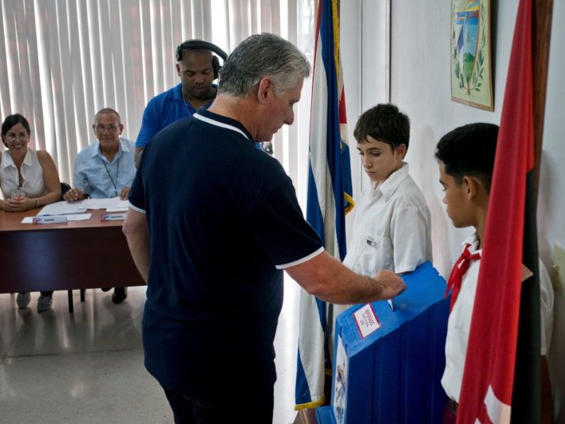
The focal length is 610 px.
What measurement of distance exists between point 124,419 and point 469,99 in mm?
2042

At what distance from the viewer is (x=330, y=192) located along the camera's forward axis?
253 centimetres

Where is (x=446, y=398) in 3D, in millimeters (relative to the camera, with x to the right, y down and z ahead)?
(482, 549, 1787)

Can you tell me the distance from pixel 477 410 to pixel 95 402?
2.23m

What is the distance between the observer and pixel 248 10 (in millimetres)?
5101

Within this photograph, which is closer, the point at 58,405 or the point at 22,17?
the point at 58,405

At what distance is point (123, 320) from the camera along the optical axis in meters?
3.92

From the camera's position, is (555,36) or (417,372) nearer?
(555,36)

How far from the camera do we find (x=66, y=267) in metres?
3.52

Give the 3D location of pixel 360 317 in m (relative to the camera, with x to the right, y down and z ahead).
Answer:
(0.24, 0.33, 1.91)

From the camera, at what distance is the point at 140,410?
287cm

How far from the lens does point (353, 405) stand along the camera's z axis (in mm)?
1778

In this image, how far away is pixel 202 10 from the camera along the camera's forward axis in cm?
507

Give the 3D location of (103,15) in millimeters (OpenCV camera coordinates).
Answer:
(-1486, -1628, 5033)

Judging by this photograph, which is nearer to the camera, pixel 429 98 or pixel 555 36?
pixel 555 36

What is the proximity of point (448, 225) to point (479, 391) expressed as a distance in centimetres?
121

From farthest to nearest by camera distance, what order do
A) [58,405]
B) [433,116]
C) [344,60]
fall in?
[344,60], [58,405], [433,116]

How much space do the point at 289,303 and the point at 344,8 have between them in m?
2.12

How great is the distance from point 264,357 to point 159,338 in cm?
28

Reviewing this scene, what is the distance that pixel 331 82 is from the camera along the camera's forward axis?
2514 millimetres

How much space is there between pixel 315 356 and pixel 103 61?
359 centimetres

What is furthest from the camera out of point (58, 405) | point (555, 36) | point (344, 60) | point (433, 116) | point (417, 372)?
point (344, 60)

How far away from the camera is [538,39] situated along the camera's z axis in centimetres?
134
